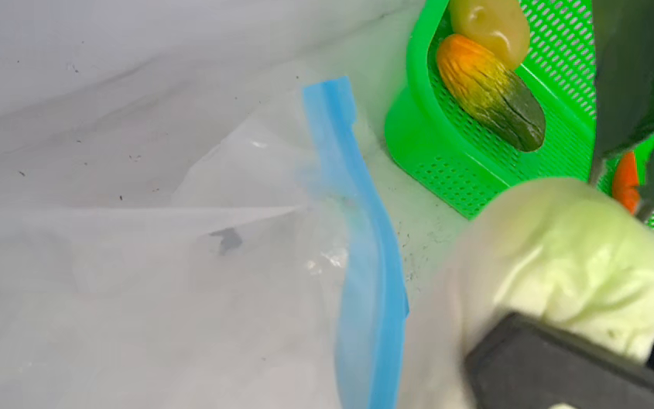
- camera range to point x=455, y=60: 17.8 inches
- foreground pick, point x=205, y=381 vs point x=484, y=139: point x=205, y=381
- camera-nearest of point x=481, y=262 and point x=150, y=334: point x=481, y=262
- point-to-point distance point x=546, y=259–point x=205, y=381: 10.3 inches
